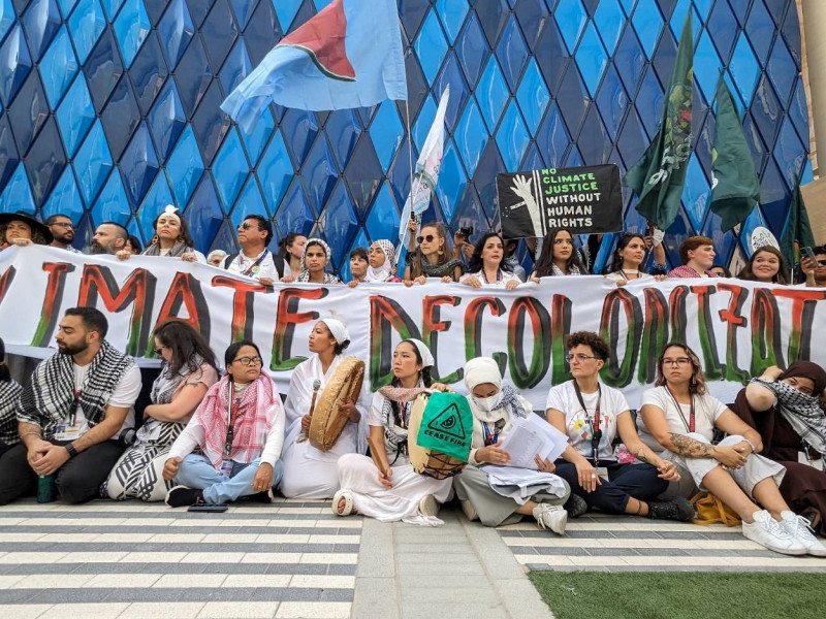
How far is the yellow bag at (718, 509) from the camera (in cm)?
352.9
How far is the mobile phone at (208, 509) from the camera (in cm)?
344.4
